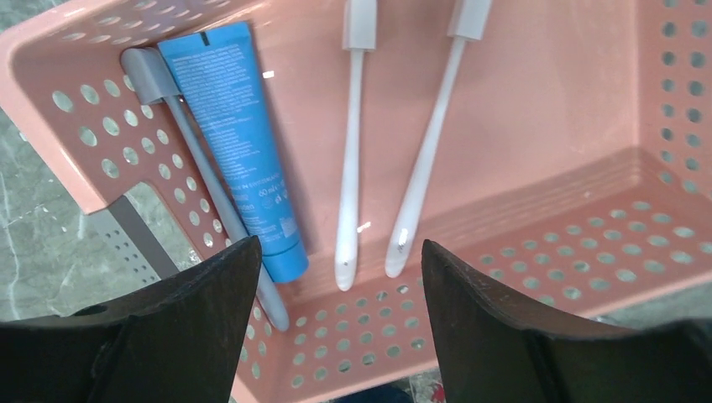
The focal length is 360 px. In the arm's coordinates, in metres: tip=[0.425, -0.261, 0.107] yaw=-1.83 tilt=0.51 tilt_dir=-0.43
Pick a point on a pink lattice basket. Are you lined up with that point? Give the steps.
Pink lattice basket: at (537, 92)
Going straight down, the gripper lands at: (333, 179)
Gap right in the image ≈ 0.123 m
Gap up in the image ≈ 0.053 m
Image right, in the arm's axes = (cos(yaw), sin(yaw)) = (cos(-1.83), sin(-1.83)) = (-0.256, -0.967)
Image up, in the arm's axes = (-sin(yaw), cos(yaw)) = (0.967, -0.256)
Move = gap right * image right + gap up * image up = 0.123 * (-0.256, -0.967) + 0.053 * (0.967, -0.256) = (0.020, -0.133) m
Goal = tip + move = (0.425, -0.261) + (0.020, -0.133) = (0.445, -0.394) m
Length of the move = sqrt(0.020^2 + (-0.133)^2) = 0.134 m
Lined up (within 0.02 m)? 0.134 >= 0.02, so no
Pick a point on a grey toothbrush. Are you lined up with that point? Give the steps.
Grey toothbrush: at (149, 75)
Going straight down, the gripper lands at: (333, 179)
Gap right in the image ≈ -0.088 m
Gap up in the image ≈ 0.064 m
Image right, in the arm's axes = (cos(yaw), sin(yaw)) = (cos(-1.83), sin(-1.83)) = (-0.256, -0.967)
Image up, in the arm's axes = (-sin(yaw), cos(yaw)) = (0.967, -0.256)
Move = gap right * image right + gap up * image up = -0.088 * (-0.256, -0.967) + 0.064 * (0.967, -0.256) = (0.084, 0.069) m
Goal = tip + move = (0.425, -0.261) + (0.084, 0.069) = (0.509, -0.192) m
Length of the move = sqrt(0.084^2 + 0.069^2) = 0.109 m
Lined up (within 0.02 m)? 0.109 >= 0.02, so no
